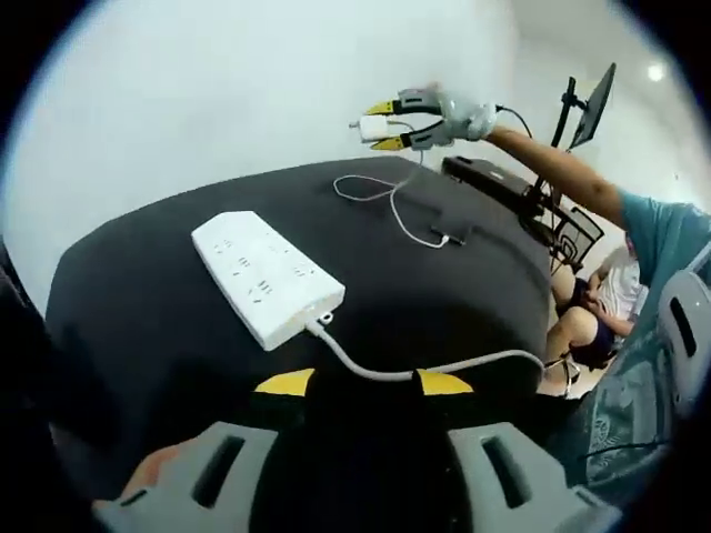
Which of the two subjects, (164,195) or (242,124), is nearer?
(164,195)

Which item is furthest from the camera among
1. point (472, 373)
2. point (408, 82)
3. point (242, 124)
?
point (408, 82)

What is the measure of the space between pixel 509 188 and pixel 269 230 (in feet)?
4.48

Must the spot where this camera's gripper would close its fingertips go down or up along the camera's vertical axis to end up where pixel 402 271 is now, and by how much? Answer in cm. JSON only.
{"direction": "up", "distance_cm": 4.6}

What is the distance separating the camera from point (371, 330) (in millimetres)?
236

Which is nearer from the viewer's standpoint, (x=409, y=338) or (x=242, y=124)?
(x=409, y=338)

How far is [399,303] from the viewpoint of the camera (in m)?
0.27

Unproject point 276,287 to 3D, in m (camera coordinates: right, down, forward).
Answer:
(-0.079, 0.018, 0.210)

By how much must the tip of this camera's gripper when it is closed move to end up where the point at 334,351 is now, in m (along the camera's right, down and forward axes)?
(-0.021, 0.026, 0.082)

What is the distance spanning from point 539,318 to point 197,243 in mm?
517

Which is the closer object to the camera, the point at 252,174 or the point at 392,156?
the point at 252,174

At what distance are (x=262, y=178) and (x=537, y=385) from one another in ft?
2.10

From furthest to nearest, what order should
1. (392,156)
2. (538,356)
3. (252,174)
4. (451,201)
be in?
(392,156)
(451,201)
(252,174)
(538,356)

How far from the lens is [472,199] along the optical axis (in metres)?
0.68

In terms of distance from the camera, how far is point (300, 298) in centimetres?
20.7

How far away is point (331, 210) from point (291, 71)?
1.227ft

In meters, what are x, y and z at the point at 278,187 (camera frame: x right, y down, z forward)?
(-0.175, -0.172, 0.461)

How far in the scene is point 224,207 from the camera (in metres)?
0.37

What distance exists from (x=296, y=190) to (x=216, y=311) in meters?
0.33

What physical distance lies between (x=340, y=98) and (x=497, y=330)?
2.210ft

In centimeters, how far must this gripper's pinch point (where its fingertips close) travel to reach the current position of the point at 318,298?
10.0

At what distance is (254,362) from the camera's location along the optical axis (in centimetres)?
18.1

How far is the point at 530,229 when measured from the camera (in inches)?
23.92

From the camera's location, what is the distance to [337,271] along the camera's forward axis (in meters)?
0.29

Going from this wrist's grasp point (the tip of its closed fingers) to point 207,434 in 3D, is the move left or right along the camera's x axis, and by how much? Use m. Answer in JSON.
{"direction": "left", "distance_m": 0.044}

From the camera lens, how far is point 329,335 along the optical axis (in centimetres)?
21.4

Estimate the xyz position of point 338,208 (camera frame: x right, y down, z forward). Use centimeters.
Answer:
(-4.2, -11.2, 43.1)
